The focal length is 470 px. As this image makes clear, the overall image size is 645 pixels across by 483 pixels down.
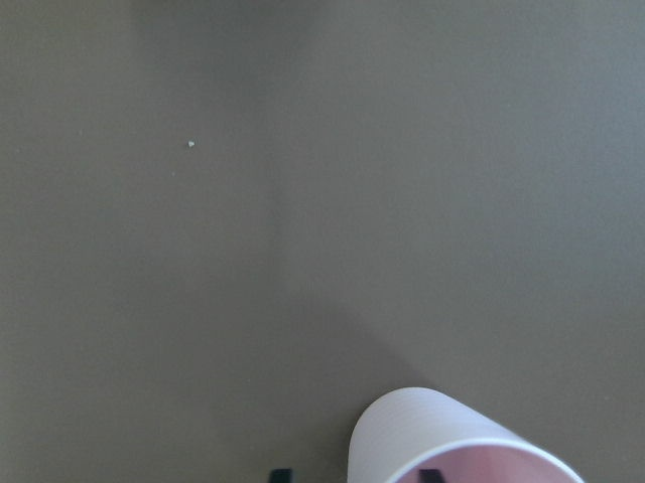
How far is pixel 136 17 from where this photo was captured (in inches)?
8.61

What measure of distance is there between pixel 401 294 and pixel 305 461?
8.9 cm

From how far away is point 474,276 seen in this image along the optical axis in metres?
0.220

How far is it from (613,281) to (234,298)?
18.0 cm

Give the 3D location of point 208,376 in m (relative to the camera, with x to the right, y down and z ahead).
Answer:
(-0.053, 0.061, 0.216)

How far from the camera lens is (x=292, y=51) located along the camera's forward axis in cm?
21.9

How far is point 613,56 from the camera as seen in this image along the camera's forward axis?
22.5 cm

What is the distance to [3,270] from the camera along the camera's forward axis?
215mm

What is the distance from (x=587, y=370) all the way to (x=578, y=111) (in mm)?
124

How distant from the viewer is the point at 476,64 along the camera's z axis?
221 millimetres

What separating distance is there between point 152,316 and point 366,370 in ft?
0.334

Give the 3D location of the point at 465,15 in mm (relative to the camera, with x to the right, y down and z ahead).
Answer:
(67, -108, 221)

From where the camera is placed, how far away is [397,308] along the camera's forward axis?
219mm

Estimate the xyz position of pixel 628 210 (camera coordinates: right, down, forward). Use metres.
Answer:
(0.146, -0.016, 0.224)

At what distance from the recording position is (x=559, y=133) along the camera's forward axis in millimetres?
223

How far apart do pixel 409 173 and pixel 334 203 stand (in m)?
0.038

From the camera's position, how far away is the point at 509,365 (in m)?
0.221

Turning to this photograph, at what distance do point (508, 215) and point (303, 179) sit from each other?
98 millimetres
